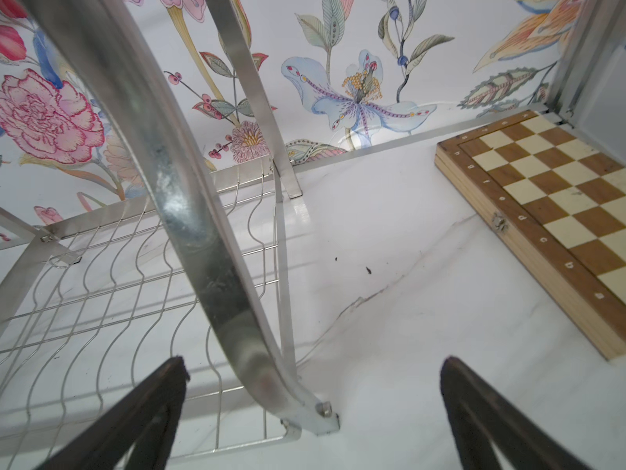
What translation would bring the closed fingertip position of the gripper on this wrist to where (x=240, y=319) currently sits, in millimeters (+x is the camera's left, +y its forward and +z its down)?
(26, 8, -15)

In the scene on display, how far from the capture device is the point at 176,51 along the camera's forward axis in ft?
1.10

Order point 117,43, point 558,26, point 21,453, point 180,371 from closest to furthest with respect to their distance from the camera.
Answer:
point 117,43, point 180,371, point 21,453, point 558,26

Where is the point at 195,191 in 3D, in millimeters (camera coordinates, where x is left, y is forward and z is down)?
(39, 85, -14)

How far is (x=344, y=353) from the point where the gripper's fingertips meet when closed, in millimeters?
165

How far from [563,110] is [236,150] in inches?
19.63

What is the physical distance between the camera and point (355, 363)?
0.793 ft

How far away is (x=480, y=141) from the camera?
314 millimetres

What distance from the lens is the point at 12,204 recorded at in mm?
493

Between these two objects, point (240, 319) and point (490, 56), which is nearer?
point (240, 319)

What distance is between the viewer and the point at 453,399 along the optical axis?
0.296 feet

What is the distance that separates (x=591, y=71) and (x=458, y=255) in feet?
1.03

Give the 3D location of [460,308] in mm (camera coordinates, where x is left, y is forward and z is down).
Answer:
(-135, 246, 62)

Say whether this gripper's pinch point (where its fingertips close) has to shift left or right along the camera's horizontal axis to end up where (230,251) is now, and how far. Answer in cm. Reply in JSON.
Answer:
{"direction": "left", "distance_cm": 2.8}

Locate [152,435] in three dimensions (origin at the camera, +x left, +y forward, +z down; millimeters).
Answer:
(49, 81, 57)

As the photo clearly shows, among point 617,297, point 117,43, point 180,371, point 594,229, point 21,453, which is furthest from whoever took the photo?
point 21,453

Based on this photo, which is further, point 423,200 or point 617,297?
point 423,200

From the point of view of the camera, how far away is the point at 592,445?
7.10 inches

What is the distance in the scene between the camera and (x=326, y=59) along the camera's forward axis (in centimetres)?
35.7

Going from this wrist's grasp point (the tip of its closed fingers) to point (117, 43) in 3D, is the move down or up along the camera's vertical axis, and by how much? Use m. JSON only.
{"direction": "up", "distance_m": 0.093}

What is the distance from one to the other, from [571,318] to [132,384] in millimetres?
414

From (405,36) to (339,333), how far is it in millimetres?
358

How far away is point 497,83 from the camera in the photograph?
1.265ft

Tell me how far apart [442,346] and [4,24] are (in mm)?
591

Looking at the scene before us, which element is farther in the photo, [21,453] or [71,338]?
[71,338]

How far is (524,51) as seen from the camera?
35.3 centimetres

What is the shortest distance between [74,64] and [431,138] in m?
0.41
